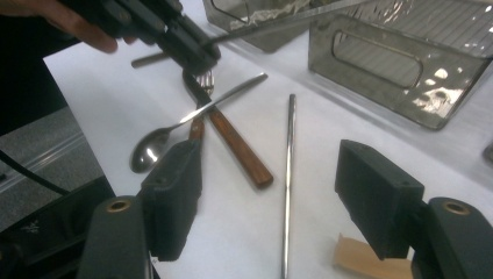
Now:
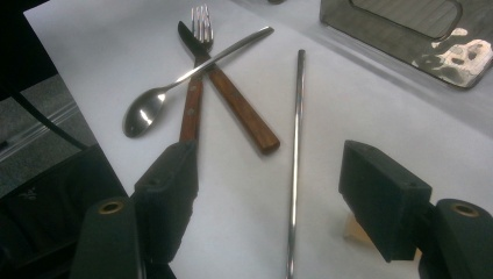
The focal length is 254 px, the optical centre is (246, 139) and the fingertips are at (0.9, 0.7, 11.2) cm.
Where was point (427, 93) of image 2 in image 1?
[403, 133]
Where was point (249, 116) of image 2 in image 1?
[245, 154]
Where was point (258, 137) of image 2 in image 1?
[254, 173]
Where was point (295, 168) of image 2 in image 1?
[287, 202]
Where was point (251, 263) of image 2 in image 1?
out of view
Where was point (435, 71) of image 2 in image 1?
[409, 114]
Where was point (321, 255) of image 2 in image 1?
out of view
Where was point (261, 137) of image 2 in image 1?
[256, 173]
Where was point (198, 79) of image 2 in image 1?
[199, 120]
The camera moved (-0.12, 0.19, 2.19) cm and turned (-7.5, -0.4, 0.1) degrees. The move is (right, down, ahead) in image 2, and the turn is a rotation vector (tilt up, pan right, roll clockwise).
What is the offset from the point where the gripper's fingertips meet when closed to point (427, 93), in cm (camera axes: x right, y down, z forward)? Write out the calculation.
In image 1: (403, 133)
Lens distortion: small
Without the rotation = (403, 133) rotated by (7.5, 0.4, -0.1) degrees = (407, 99)
Shift in x = 407 − 427 = -20 px
Pixels from centre = 407 − 246 = 161 px
Depth = (focal length × move right − pixels from centre × move ahead) / shift = (254 × (-0.12) − 161 × 2.19) / (-20) = (-30.48 − 352.59) / (-20) = -383.07 / (-20) = 19.2 cm
Right of the camera ≈ 13.9 cm
Down from the camera ≈ -3.5 cm
From the fingertips = (right, down, depth) − fingertips = (13.9, -3.5, 19.2) − (0.9, 0.7, 11.2) = (13.0, -4.2, 8.0) cm
Between the fingers? no
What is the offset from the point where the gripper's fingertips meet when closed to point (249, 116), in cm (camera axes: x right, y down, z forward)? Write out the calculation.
In image 1: (245, 154)
Lens distortion: small
Without the rotation = (245, 154) rotated by (7.5, 0.4, -0.1) degrees = (247, 121)
Shift in y = 121 − 116 = 5 px, too small to triangulate
Estimated depth ≈ 20.0 cm
Right of the camera = (x − centre x) × depth / focal length = (249 − 246) × 20.0 / 254 = 0.2 cm
Down from the camera = (y − centre y) × depth / focal length = (116 − 139) × 20.0 / 254 = -1.8 cm
From the fingertips = (right, down, depth) − fingertips = (0.2, -1.8, 20.0) − (0.9, 0.7, 11.2) = (-0.7, -2.5, 8.8) cm
Between the fingers? no
